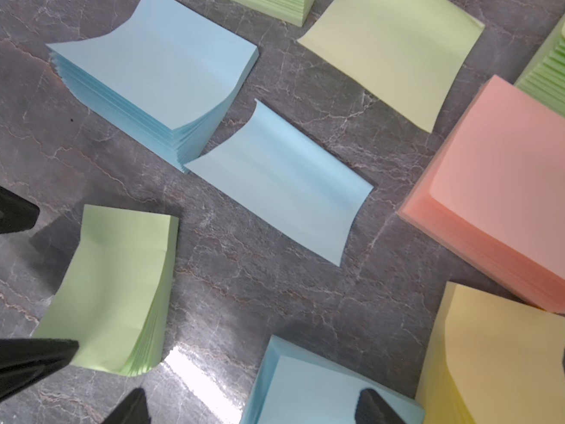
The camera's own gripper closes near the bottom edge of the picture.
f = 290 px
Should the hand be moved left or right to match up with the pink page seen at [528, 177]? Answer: Right
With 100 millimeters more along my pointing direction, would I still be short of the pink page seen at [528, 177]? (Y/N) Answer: N
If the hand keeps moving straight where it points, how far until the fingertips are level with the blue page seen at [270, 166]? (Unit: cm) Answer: Around 9.8 centimeters
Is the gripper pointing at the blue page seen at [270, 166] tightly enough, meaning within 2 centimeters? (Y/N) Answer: N
